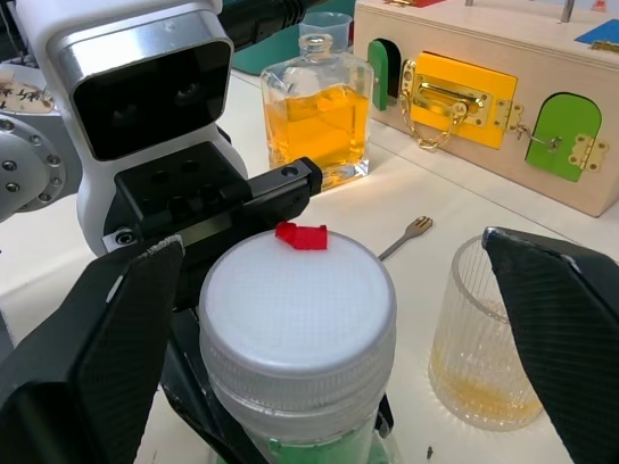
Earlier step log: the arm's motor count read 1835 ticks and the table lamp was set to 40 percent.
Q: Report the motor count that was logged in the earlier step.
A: 1835 ticks
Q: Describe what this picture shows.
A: A robot gripper is near a white-capped bottle on a white table, with a small fork, a ribbed glass, a bottle of orange liquid and a wooden box with colourful latched doors around it.
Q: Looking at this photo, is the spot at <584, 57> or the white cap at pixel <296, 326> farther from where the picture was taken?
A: spot at <584, 57>
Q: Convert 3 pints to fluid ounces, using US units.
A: Three US pints equal 48 US fluid ounces.
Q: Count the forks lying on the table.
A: There is one fork on the table.
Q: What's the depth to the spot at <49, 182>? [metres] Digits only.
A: 0.206
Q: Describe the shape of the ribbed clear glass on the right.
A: The ribbed glass is cylindrical.
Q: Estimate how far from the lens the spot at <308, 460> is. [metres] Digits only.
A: 0.103
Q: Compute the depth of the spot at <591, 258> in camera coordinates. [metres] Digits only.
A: 0.075
